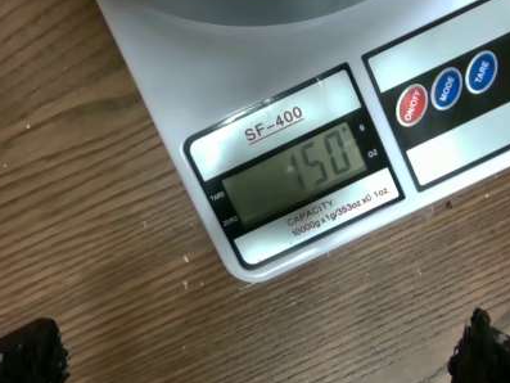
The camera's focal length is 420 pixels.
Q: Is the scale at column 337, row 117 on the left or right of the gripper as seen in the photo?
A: right
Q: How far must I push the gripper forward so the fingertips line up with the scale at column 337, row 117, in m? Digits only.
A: 0.082
